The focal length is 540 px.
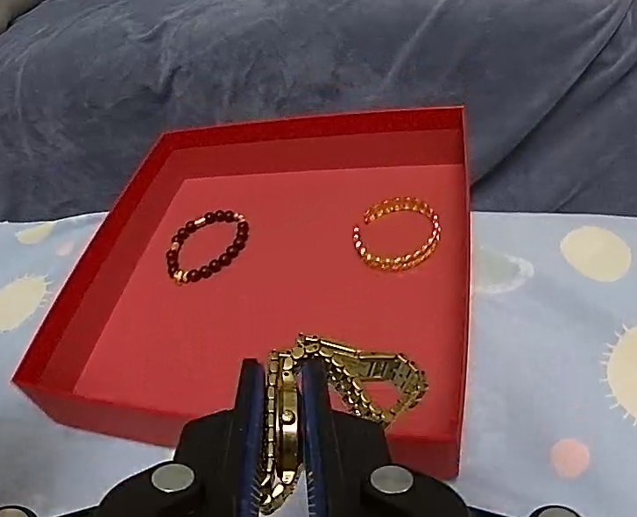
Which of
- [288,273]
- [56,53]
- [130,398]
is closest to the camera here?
[130,398]

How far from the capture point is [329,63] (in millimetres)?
715

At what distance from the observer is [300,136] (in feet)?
1.296

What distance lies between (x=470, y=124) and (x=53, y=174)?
0.769 m

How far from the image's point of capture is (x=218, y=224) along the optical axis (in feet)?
1.296

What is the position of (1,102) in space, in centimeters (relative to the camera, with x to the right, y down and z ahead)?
(-61.3, -29.9, 88.6)

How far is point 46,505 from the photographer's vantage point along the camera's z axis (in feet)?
0.840

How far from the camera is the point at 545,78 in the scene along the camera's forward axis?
0.641m

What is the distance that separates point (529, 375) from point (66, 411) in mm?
251

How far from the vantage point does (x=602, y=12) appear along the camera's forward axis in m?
0.588

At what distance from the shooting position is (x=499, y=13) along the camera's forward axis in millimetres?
624

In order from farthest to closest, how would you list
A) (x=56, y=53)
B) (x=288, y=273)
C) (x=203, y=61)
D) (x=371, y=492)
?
1. (x=56, y=53)
2. (x=203, y=61)
3. (x=288, y=273)
4. (x=371, y=492)

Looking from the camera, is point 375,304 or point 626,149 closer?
point 375,304

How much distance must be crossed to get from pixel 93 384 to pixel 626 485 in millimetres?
306

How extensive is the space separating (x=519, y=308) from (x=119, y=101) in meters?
0.756

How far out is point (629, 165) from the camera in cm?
65.7

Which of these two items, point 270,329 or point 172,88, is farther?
point 172,88

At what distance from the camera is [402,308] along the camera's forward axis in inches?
12.15

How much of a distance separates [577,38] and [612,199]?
229 mm

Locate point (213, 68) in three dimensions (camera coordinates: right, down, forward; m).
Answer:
(-0.155, -0.283, 0.760)

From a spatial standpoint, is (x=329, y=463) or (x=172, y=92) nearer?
(x=329, y=463)

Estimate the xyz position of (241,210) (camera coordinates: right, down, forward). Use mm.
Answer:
(-58, -36, 402)

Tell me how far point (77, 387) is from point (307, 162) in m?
0.234
